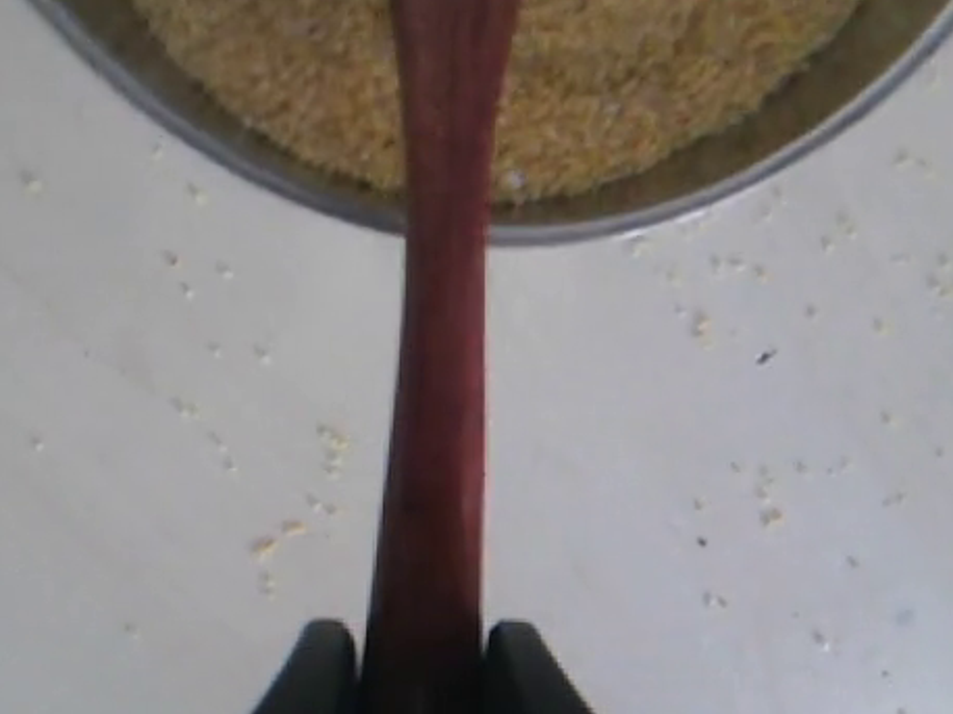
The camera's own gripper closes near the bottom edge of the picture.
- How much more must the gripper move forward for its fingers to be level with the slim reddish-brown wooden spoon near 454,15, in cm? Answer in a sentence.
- In the pointing direction, the distance still to close between the jaws and the slim reddish-brown wooden spoon near 454,15 is 1.0 cm.
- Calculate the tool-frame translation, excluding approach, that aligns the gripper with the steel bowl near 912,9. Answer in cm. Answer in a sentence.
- The sideways and vertical offset from the gripper's axis to the steel bowl near 912,9 is 6.3 cm right and 7.5 cm up.
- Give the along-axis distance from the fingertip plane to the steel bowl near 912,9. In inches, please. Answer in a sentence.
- Counting only the direction the gripper points, the steel bowl near 912,9 is ahead of the jaw tips by 1.6 in.
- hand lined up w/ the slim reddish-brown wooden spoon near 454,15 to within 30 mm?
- No.
